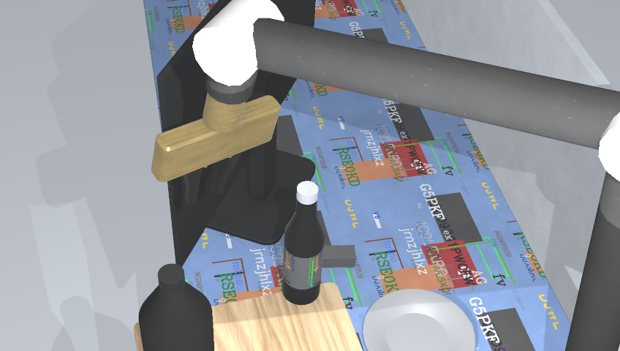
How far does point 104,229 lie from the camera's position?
8.006 feet

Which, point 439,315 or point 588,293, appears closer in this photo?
point 588,293

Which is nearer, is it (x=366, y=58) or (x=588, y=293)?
(x=366, y=58)

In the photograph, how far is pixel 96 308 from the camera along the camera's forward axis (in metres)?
2.239

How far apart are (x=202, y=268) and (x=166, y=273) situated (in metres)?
0.404

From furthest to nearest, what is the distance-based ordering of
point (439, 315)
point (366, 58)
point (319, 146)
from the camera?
point (319, 146)
point (439, 315)
point (366, 58)

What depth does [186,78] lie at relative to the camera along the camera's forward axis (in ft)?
3.366

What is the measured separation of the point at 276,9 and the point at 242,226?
62.7 centimetres

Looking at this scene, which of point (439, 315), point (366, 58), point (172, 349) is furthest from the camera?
point (439, 315)

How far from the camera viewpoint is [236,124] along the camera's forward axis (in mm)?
913

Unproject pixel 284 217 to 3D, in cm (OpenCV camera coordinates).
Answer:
(-4.4, 7.2, 142.1)

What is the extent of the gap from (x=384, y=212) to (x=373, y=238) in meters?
0.066

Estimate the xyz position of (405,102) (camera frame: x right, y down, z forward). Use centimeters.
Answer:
(8.8, -6.7, 76.5)

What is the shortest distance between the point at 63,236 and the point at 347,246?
1304 millimetres

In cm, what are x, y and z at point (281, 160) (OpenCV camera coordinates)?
(-5.3, -2.7, 152.0)

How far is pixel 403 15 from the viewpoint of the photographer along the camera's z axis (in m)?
1.891

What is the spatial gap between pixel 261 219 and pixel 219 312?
0.642 ft

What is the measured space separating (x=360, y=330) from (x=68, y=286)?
1.257m

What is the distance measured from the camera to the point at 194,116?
3.567 ft

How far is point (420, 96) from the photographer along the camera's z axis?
74.5cm

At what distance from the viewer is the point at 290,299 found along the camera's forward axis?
130.2 cm

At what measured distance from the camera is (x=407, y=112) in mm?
1650

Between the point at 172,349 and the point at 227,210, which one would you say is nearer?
the point at 172,349
